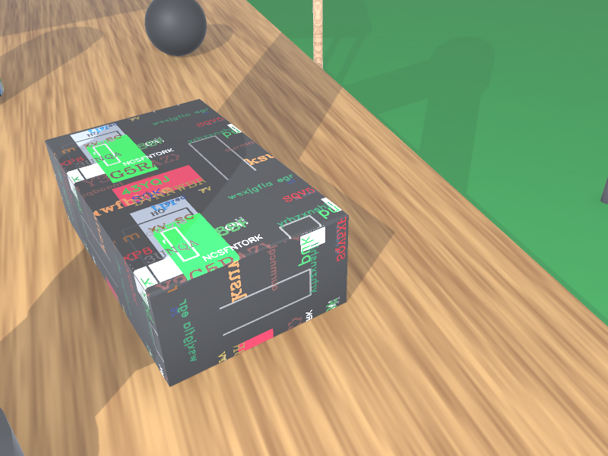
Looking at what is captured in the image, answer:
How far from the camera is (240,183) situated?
1.017 feet

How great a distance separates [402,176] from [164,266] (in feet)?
0.699

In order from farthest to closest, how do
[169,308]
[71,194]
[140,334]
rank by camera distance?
1. [71,194]
2. [140,334]
3. [169,308]

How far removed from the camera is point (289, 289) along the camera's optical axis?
0.289 meters

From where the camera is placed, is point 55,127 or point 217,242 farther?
point 55,127

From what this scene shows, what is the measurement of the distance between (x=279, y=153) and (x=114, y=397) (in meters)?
0.230

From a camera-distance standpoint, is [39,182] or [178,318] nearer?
[178,318]

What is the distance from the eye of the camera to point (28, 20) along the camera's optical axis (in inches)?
28.64

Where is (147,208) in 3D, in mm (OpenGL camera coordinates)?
(-75, 9, -293)

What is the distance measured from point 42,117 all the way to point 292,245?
33.2cm

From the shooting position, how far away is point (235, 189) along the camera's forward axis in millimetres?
305

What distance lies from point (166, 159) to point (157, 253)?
83 mm

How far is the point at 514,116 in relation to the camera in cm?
201.7

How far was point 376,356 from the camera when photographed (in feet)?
0.950

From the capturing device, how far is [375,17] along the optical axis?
290.7 cm

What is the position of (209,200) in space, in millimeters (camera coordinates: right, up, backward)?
(-46, 14, -298)

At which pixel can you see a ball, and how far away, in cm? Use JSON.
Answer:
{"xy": [175, 26], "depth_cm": 57.8}

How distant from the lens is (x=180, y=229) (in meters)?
0.279
